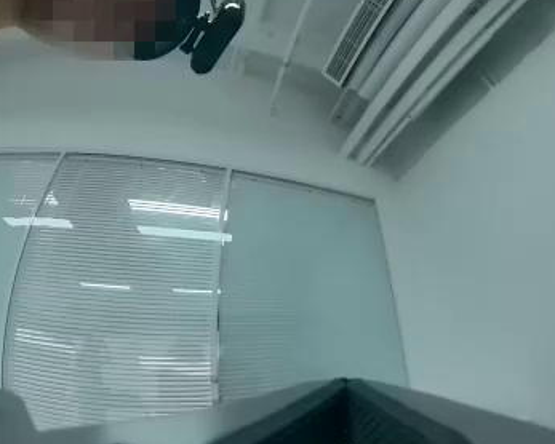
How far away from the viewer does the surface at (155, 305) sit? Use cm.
107.6 centimetres
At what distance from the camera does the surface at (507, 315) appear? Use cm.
79.2 centimetres
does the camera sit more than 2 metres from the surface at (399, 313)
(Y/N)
N
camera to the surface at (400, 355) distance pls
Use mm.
1175 millimetres
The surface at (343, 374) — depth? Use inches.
41.9 inches
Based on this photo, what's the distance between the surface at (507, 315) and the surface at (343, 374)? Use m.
0.941 metres
